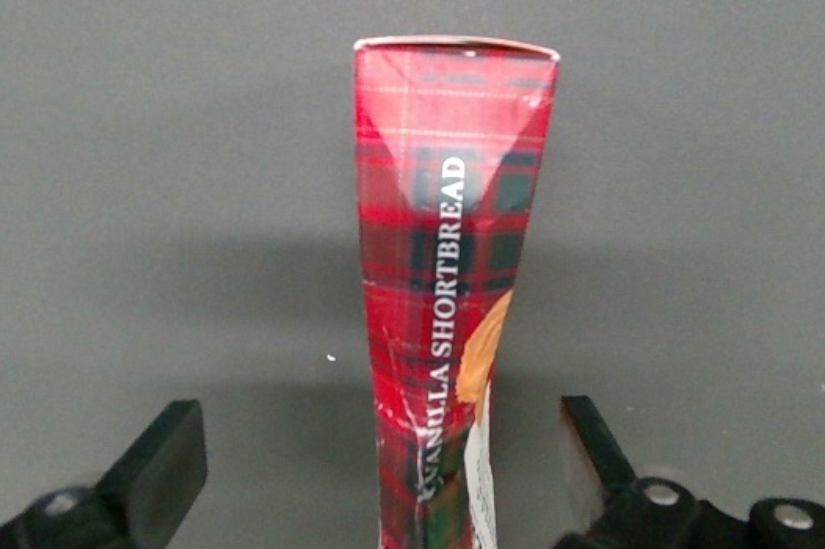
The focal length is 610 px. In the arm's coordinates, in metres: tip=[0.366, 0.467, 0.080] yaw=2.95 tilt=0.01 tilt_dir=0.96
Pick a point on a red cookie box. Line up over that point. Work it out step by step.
Red cookie box: at (452, 297)
Spot straight below the gripper: (376, 403)
Gap right in the picture ≈ 0.019 m
Gap up in the picture ≈ 0.039 m
Picture right, in the arm's axes = (cos(yaw), sin(yaw)) = (cos(2.95), sin(2.95)) = (-0.982, 0.190)
Picture up, in the arm's axes = (-sin(yaw), cos(yaw)) = (-0.190, -0.982)
Move = gap right × picture right + gap up × picture up = 0.019 × (-0.982, 0.190) + 0.039 × (-0.190, -0.982) = (-0.026, -0.035) m
Target = tip + move = (0.366, 0.467) + (-0.026, -0.035) = (0.340, 0.432) m
Distance to move = √((-0.026)² + (-0.035)²) = 0.044 m
Lined up before the move (within 0.02 m)? 0.044 ≥ 0.02, so no
